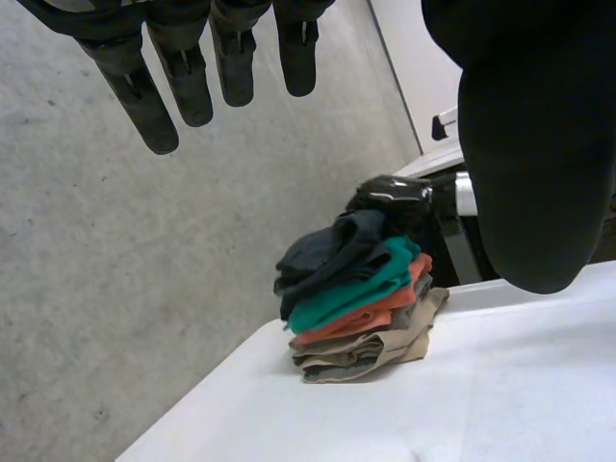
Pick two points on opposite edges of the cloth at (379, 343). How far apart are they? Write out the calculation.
True size ≈ 22.1 cm
Endpoints: (304, 378), (433, 320)
Size in the image = √((433 − 304)² + (378 − 320)²) = 141 px
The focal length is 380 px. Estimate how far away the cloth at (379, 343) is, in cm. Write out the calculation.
Distance = focal length × true size / size in the image = 380 × 22.1 / 141 = 59.6 cm
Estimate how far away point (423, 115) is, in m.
2.413
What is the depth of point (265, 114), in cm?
120.1
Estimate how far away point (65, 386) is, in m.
0.579
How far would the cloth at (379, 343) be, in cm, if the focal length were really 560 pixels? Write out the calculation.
Distance = focal length × true size / size in the image = 560 × 22.1 / 141 = 87.8 cm
